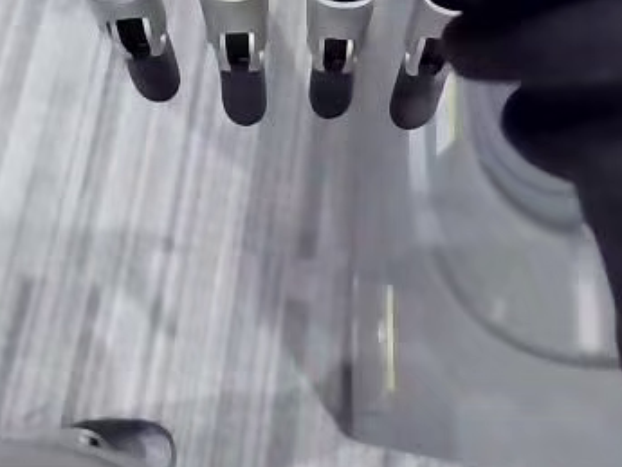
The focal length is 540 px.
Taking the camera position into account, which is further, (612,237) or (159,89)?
(159,89)

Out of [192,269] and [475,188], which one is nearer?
[475,188]

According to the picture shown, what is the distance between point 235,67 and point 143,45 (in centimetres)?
2.9

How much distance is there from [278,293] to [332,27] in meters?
0.48

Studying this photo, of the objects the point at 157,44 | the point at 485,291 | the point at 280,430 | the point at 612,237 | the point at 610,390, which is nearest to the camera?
the point at 612,237

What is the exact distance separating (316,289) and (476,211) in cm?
29.0

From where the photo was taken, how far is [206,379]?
574mm

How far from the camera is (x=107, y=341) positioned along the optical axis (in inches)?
22.25

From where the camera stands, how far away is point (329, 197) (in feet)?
2.18

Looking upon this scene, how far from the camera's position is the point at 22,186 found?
0.59m

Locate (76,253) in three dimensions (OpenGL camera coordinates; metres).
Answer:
(-0.255, -0.021, -0.585)

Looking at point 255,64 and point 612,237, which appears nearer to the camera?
point 612,237

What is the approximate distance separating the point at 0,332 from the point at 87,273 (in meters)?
0.10

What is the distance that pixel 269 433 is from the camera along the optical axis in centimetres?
57.3

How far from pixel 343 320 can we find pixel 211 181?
22.5cm

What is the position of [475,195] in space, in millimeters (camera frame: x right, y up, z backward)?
(112, 27, -374)

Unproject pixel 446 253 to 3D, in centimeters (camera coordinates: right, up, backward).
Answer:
(10.1, -1.4, -40.7)

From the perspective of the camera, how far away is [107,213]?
0.60 metres

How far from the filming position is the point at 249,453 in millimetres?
563

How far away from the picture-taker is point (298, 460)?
1.872 feet

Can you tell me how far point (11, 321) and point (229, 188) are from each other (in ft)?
0.89

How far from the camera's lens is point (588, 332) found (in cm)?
25.4

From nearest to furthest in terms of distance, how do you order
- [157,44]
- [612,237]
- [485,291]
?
[612,237], [157,44], [485,291]
